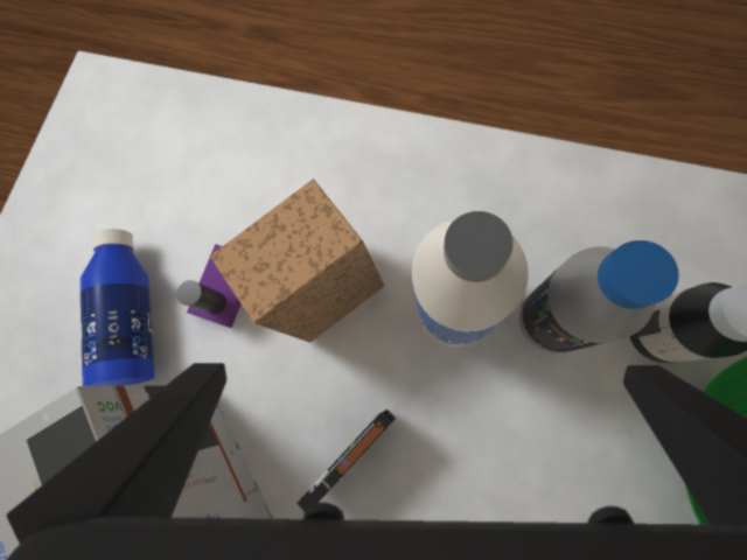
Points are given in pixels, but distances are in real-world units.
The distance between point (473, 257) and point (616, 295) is 6.9 centimetres.
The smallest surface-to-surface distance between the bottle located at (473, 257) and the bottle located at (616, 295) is 1.6 centimetres.
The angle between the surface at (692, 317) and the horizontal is 65°.
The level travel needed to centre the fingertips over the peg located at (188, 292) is 18.8 centimetres.
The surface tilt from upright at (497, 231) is 90°.
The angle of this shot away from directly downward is 15°.
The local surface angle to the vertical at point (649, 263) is 90°.
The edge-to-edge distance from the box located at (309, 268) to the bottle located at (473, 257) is 3.0 centimetres.
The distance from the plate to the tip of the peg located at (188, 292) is 4.3 centimetres.
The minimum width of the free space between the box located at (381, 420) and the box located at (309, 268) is 8.0 centimetres.
